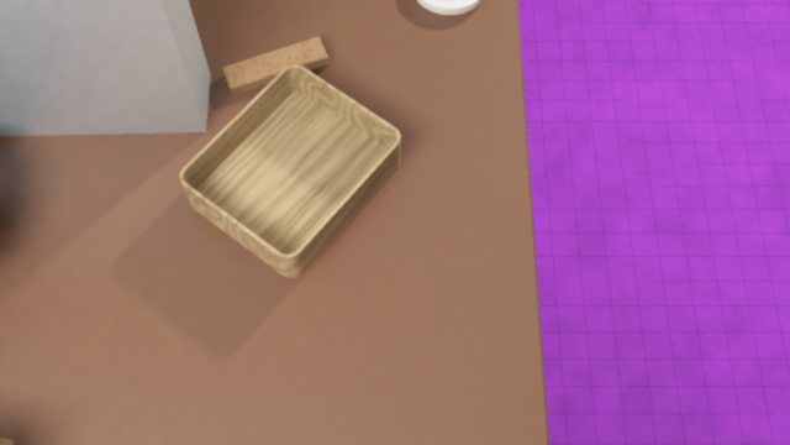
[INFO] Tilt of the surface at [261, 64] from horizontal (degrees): 0°
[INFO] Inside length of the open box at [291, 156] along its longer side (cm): 10.0 cm
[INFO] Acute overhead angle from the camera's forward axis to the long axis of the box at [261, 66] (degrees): 69°
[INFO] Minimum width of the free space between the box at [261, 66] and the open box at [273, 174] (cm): 1.1 cm
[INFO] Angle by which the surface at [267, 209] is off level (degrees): 0°
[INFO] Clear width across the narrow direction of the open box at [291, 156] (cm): 8.3 cm
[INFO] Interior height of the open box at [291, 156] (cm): 2.5 cm
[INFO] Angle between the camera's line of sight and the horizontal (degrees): 63°
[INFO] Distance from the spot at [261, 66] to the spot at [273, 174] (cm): 7.6 cm
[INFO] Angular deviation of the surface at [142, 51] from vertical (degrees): 0°
